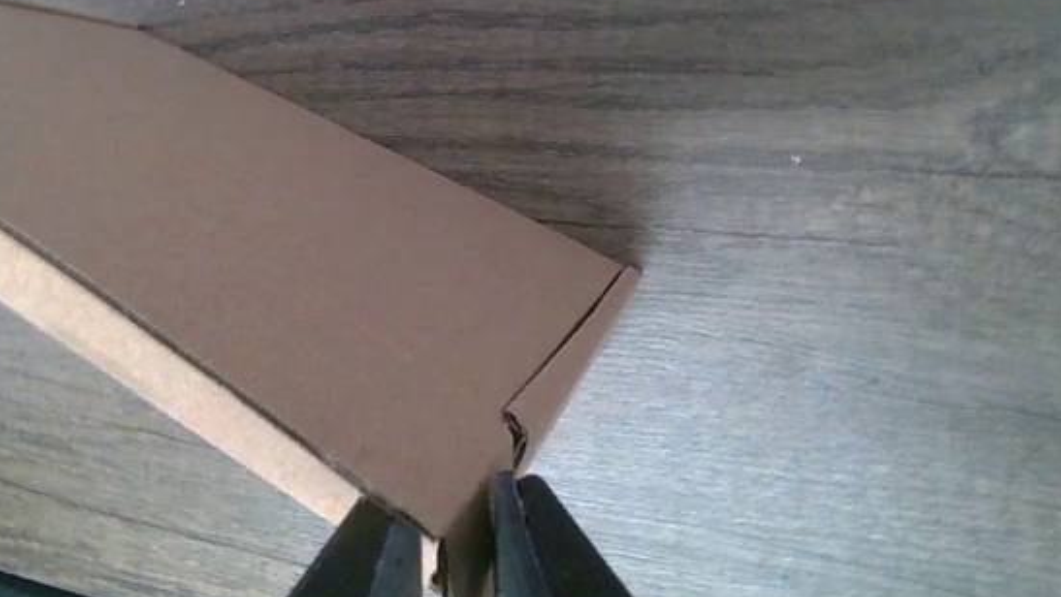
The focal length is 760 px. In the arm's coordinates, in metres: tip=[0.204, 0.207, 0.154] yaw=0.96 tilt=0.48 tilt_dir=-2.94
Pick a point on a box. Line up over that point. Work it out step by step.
Box: at (352, 320)
Going straight down, the gripper lands at: (456, 521)
Gap right in the image ~ -0.025 m
Gap up in the image ~ 0.020 m
Image right, in the arm's axes = (cos(yaw), sin(yaw)) = (cos(0.96), sin(0.96)) = (0.574, 0.819)
Image up, in the arm's axes = (-sin(yaw), cos(yaw)) = (-0.819, 0.574)
Move = gap right * image right + gap up * image up = -0.025 * (0.574, 0.819) + 0.020 * (-0.819, 0.574) = (-0.031, -0.009) m
Goal = tip + move = (0.204, 0.207) + (-0.031, -0.009) = (0.173, 0.198) m
Length of the move = sqrt((-0.031)**2 + (-0.009)**2) = 0.032 m
Already lined up (within 0.02 m)? 0.032 >= 0.02, so no
